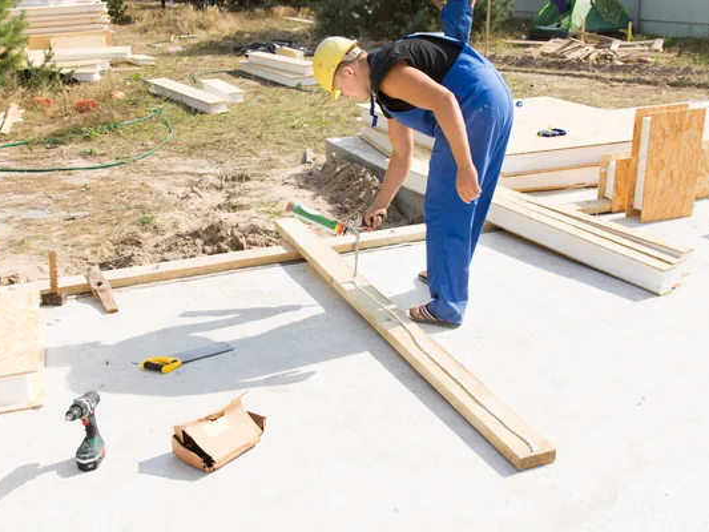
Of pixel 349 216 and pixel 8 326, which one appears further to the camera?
pixel 349 216

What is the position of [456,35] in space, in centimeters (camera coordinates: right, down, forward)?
(59, -132, 430)

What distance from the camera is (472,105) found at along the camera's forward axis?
139 inches

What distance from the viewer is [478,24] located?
18.9m

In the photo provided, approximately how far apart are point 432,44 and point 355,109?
8012mm

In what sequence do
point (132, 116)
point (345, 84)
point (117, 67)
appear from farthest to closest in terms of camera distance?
1. point (117, 67)
2. point (132, 116)
3. point (345, 84)

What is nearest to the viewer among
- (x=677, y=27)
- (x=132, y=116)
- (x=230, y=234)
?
(x=230, y=234)

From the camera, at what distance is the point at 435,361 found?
11.4ft

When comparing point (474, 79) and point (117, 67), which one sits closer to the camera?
point (474, 79)

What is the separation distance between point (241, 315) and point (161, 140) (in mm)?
6357

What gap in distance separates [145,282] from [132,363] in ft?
3.29

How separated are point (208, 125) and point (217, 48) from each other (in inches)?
343

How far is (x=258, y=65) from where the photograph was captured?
14746mm

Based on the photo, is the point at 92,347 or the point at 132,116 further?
the point at 132,116

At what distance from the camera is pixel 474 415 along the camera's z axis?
3085mm

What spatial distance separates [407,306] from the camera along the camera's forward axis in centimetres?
426

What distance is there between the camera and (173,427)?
2993 mm

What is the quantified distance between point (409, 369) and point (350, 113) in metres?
8.07

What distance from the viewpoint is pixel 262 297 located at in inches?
172

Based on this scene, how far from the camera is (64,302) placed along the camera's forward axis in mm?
4278

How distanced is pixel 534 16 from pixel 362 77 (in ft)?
69.9

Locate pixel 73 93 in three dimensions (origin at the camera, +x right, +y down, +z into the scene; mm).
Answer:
(-4525, -2777, 12193)

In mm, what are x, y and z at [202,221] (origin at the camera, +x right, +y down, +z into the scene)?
(-1343, -394, 6685)
